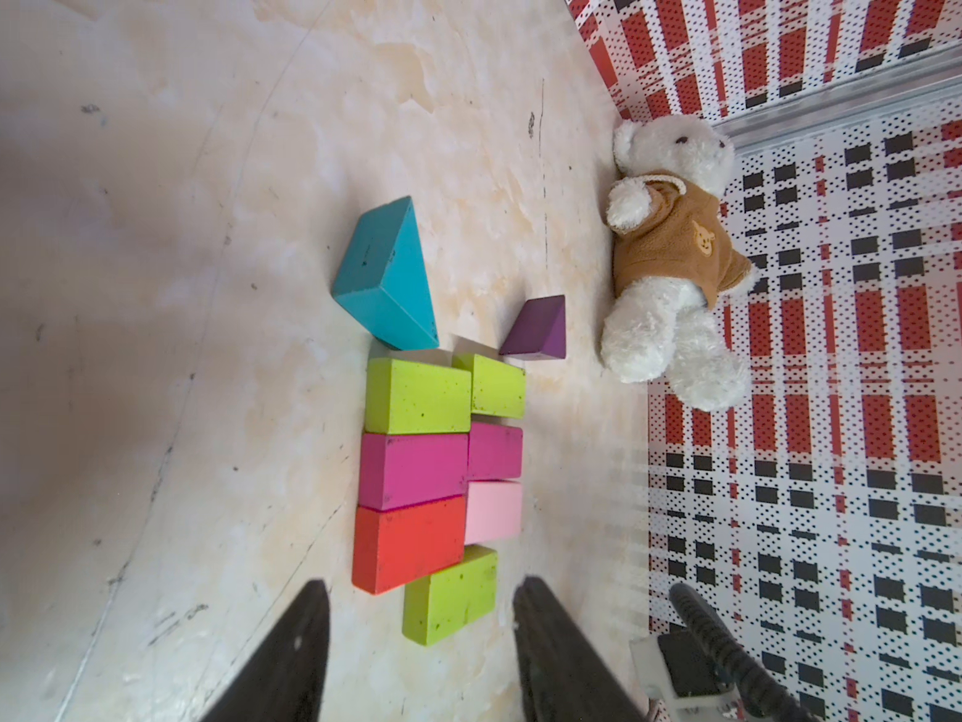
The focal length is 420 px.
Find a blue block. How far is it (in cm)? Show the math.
Position in the image: (379, 286)
Edges: (332, 289), (425, 271)
Span in the image = √((425 − 332)² + (289 − 271)²) = 95 px
Physical span ≈ 3.7 cm
Distance = focal length × physical span ÷ span in the image = 420 × 3.7 ÷ 95 = 16.4 cm
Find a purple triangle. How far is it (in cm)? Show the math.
Position in the image: (535, 341)
Edges: (512, 327), (565, 327)
Span in the image = 565 − 512 = 53 px
Physical span ≈ 3.4 cm
Distance = focal length × physical span ÷ span in the image = 420 × 3.4 ÷ 53 = 26.9 cm
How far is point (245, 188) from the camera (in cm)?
14.1
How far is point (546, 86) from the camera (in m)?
0.34
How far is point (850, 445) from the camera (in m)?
0.49
